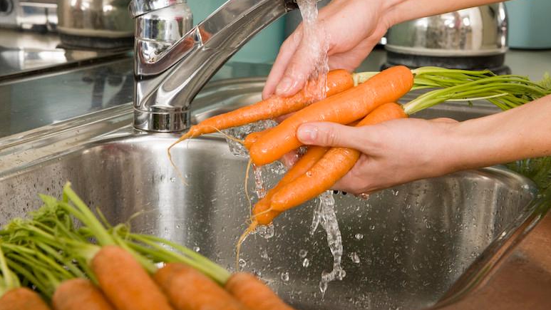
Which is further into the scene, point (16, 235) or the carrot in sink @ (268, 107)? The carrot in sink @ (268, 107).
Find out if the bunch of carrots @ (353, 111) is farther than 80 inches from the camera No.
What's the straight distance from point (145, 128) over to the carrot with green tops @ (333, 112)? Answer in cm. Best guess: 17.9 centimetres.
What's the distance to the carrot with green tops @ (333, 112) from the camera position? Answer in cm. Roughly 101.0 centimetres.
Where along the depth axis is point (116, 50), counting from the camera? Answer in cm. It's about 141.3 centimetres away.
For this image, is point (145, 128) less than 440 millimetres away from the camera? No.
